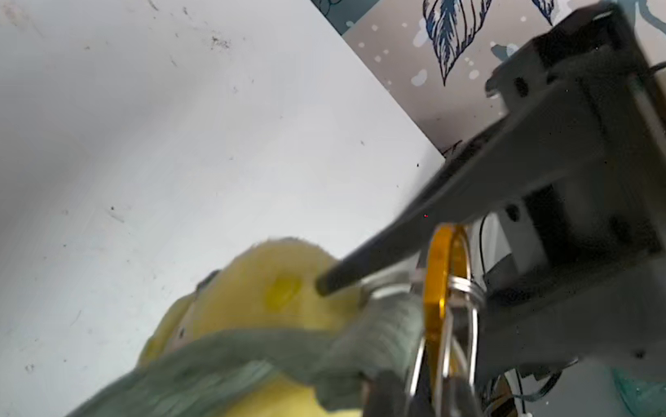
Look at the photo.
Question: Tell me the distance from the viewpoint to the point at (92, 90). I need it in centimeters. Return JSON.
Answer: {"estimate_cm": 39.6}

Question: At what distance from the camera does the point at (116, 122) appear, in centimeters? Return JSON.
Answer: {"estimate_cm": 39.9}

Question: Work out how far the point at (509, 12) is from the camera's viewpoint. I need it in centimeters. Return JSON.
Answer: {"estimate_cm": 64.5}

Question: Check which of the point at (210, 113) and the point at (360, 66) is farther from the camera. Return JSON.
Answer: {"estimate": "point at (360, 66)"}

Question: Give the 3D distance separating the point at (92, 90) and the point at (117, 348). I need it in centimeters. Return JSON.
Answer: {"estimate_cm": 16.0}

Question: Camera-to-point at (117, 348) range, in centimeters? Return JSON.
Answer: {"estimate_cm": 34.2}

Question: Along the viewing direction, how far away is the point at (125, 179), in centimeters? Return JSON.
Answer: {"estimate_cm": 38.7}

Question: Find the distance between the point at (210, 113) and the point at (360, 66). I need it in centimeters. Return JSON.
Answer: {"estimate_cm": 25.7}

